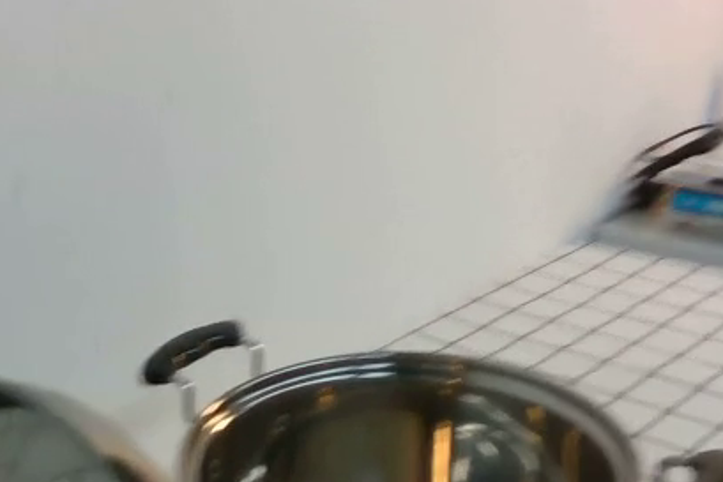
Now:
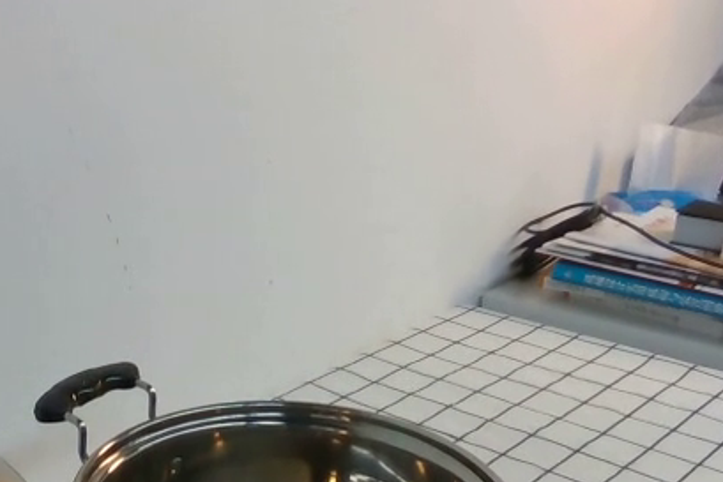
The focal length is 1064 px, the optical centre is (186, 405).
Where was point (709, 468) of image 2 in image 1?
out of view
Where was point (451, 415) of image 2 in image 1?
[566, 357]
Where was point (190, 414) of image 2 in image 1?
[295, 369]
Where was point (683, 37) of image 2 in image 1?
out of view
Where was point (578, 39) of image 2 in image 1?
out of view
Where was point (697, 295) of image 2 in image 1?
out of view
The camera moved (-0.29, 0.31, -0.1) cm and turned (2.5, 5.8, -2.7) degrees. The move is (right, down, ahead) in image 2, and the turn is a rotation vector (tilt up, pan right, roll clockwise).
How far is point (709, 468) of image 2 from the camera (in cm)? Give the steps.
Match in image 1: out of view, so can't triangulate
Depth by eye ~ 78.3 cm
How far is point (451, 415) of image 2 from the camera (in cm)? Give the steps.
Match in image 1: (566, 357)
Lens distortion: small
Corrected for the turn = (566, 357) rotated by (-2.5, -5.8, 2.7) degrees = (449, 419)
Shift in y = 419 - 415 = 4 px, too small to triangulate
Depth by eye ~ 85.9 cm
